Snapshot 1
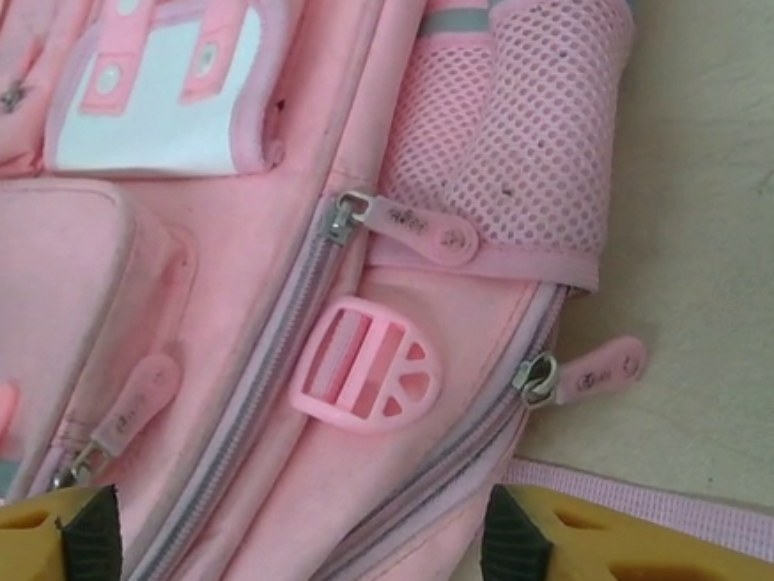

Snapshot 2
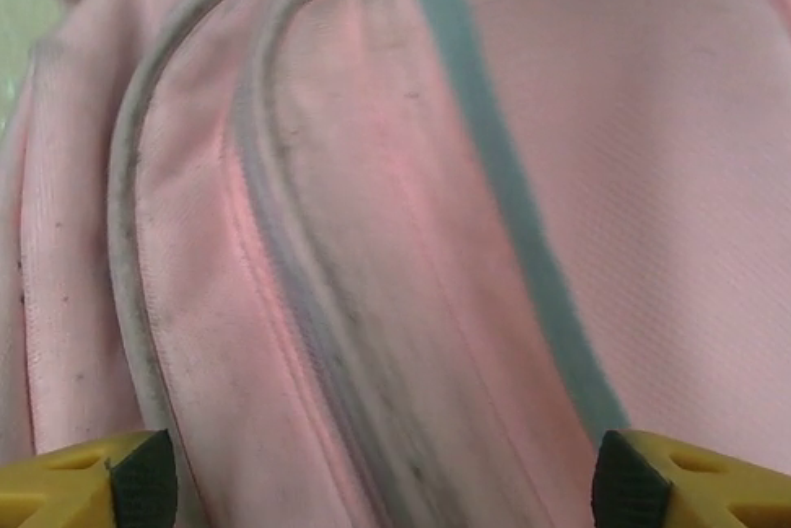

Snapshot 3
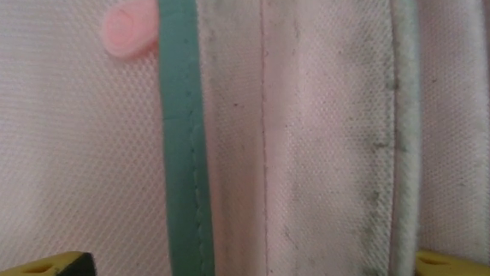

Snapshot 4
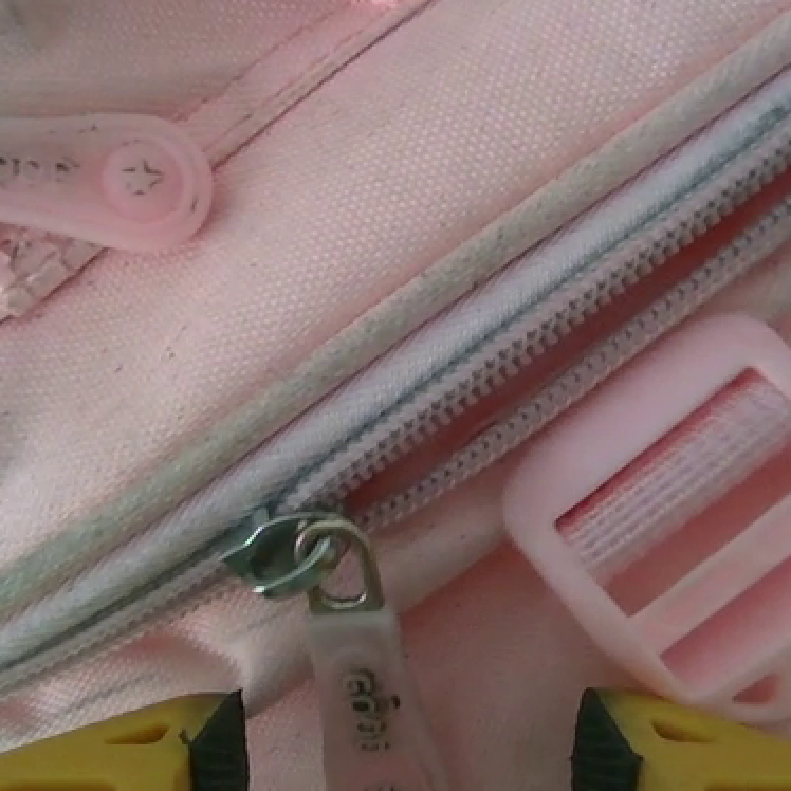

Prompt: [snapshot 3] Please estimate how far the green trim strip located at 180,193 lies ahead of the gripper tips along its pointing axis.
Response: ~0.3 in

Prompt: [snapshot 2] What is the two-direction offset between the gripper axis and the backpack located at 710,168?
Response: right 3.2 in, up 0.7 in

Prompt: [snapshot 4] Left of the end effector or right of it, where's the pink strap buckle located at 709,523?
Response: right

